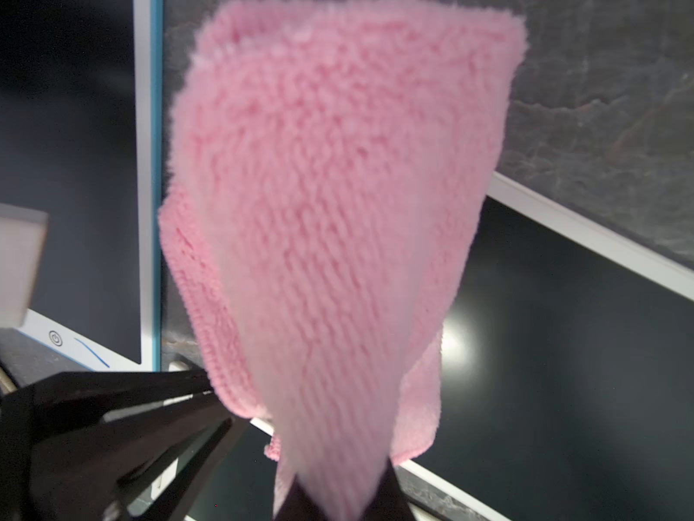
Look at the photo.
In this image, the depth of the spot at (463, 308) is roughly 13.6 cm.
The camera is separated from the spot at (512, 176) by 11.6 cm.
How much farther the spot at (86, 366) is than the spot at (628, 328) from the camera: 9.6 cm.
